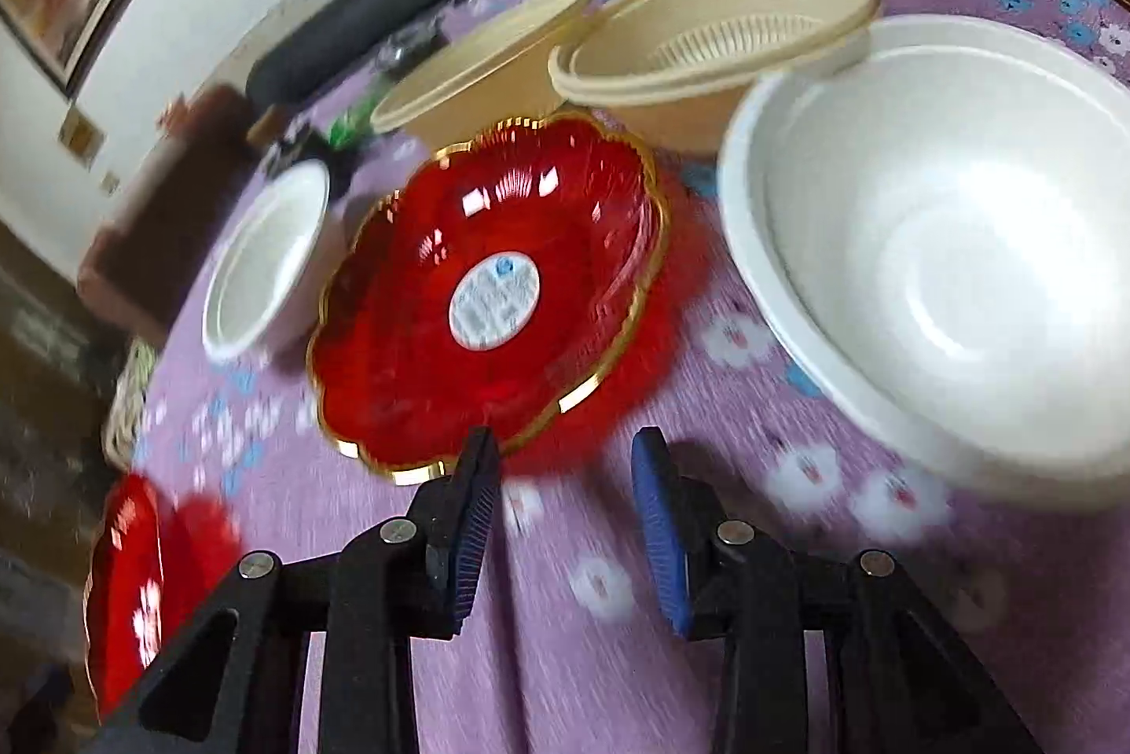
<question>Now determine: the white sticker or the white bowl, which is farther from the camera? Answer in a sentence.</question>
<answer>That would be the white sticker.</answer>
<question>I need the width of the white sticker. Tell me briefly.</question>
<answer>Probably around 4.4 cm.</answer>
